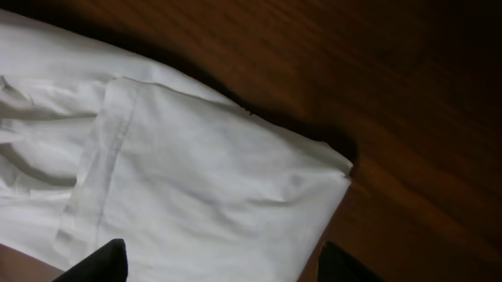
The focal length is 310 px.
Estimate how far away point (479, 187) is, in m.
0.231
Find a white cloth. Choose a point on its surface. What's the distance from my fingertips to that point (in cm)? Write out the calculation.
Where the fingertips would meet: at (222, 265), depth ≈ 9.5 cm
White cloth: at (64, 112), depth ≈ 25.2 cm
Ahead = object depth − fingertip depth = 25.2 − 9.5 = 15.7 cm
Right of the fingertips ≈ -13.2 cm
Down from the fingertips ≈ -6.9 cm
Total distance = √(ahead² + right² + down²) = √(15.7² + (-13.2)² + (-6.9)²) = 21.6 cm
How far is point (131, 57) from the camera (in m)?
0.238
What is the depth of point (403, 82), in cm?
22.5
